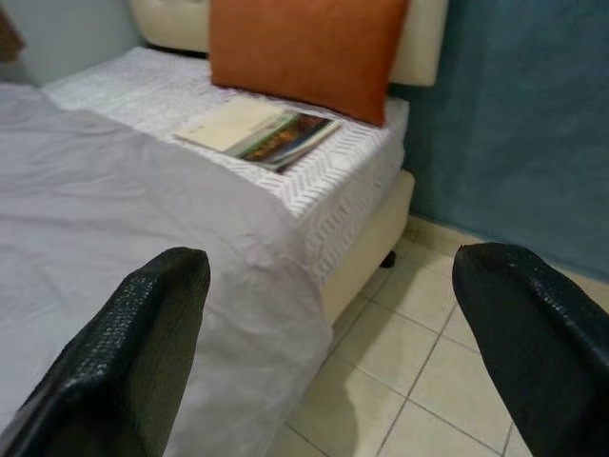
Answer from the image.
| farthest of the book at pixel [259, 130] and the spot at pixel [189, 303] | the book at pixel [259, 130] |
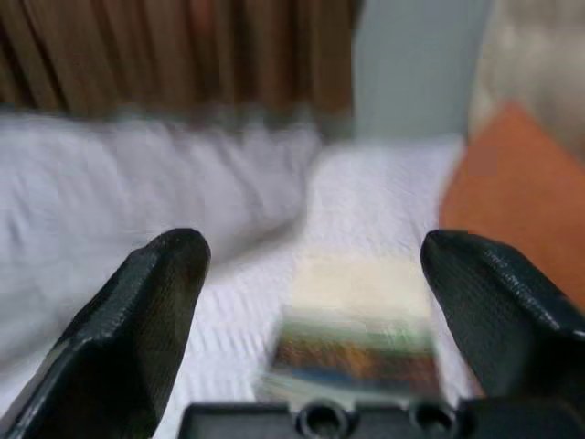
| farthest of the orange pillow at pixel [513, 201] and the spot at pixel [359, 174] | the spot at pixel [359, 174] |
